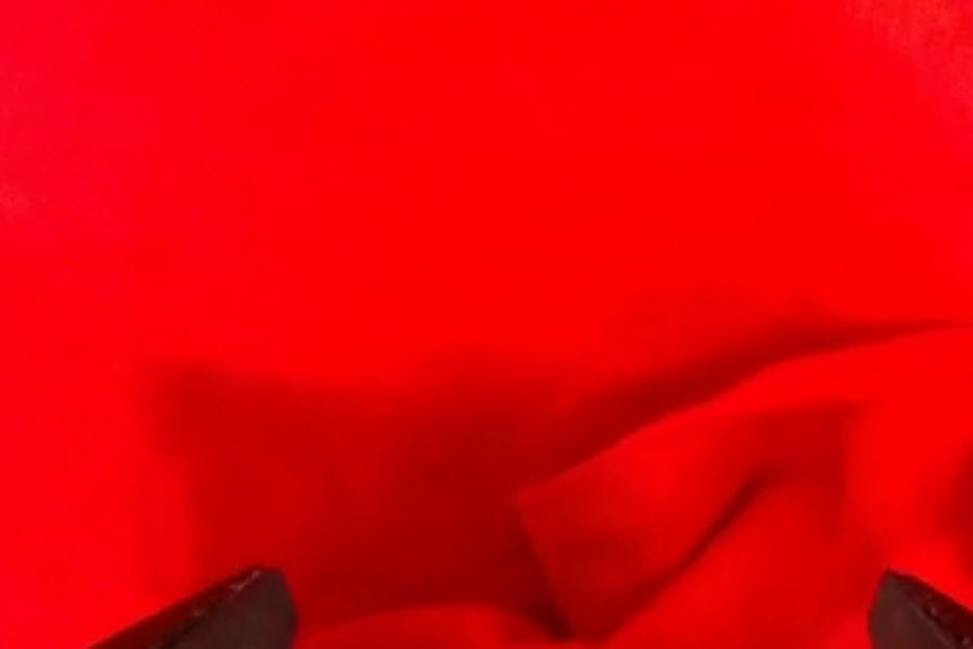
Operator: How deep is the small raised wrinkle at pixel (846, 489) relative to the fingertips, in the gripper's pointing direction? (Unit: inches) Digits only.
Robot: 0.7
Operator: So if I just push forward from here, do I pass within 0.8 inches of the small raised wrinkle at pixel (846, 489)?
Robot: no
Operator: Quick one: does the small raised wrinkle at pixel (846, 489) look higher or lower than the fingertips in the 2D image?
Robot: higher
